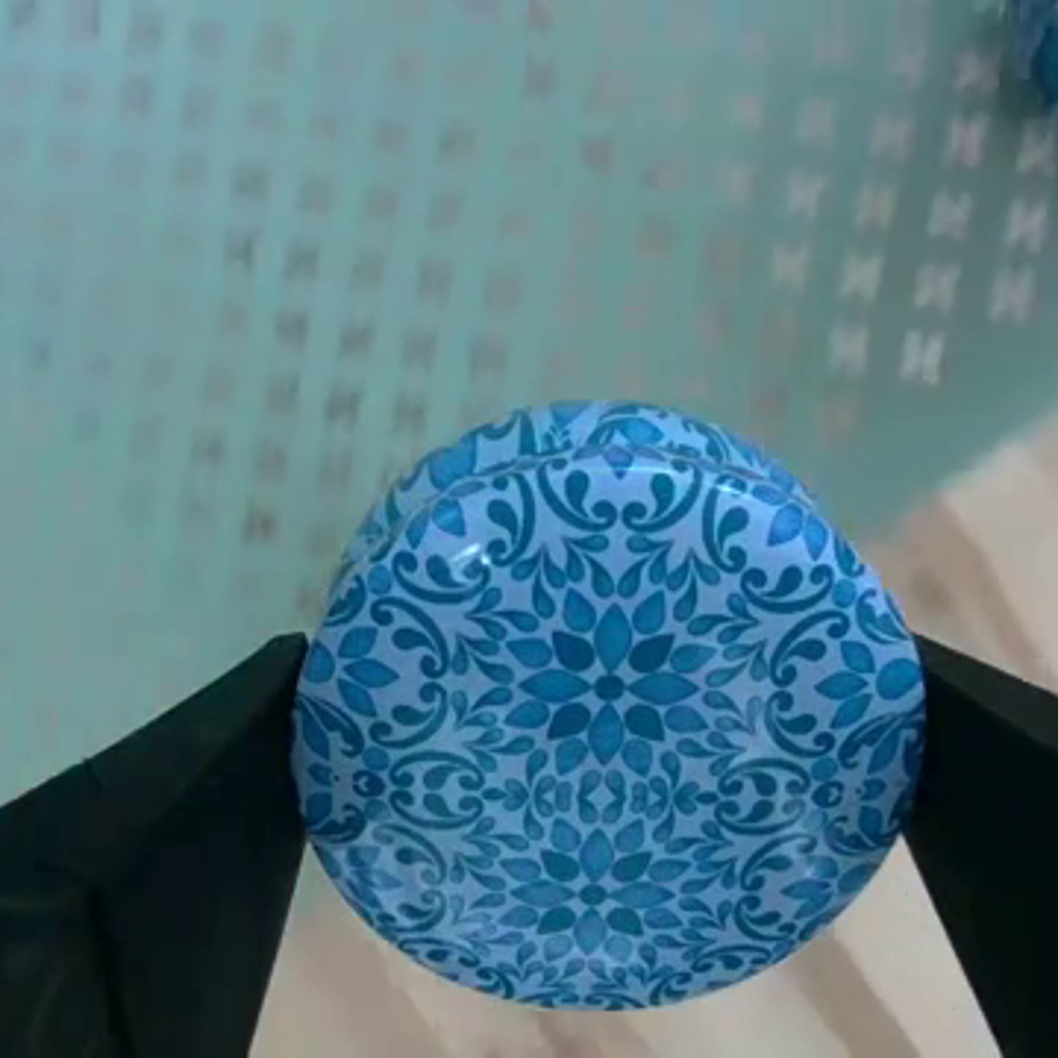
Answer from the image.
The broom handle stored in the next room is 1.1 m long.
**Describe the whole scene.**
Two black gripper fingers are on either side of a round, glossy object decorated with a floral pattern in shades of blue. Behind it is a pale green, basket-like item with rows of small holes, resting on a light surface with brownish streaks. A bit of something dark blue shows in the top right corner.

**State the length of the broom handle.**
1.1 m

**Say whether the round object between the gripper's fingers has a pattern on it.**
Yes, it does.

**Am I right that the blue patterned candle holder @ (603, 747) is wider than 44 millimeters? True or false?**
True.

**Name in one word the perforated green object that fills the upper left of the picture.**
Basket

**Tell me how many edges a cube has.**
12 edges

